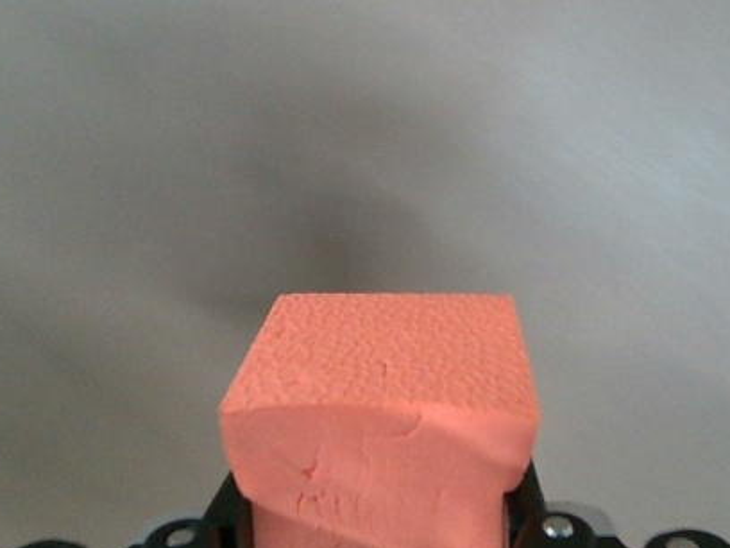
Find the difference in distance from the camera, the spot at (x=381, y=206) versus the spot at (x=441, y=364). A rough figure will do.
136 mm.
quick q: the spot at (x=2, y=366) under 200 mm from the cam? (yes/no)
no
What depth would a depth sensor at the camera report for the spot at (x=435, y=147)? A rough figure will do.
It's 278 mm away.
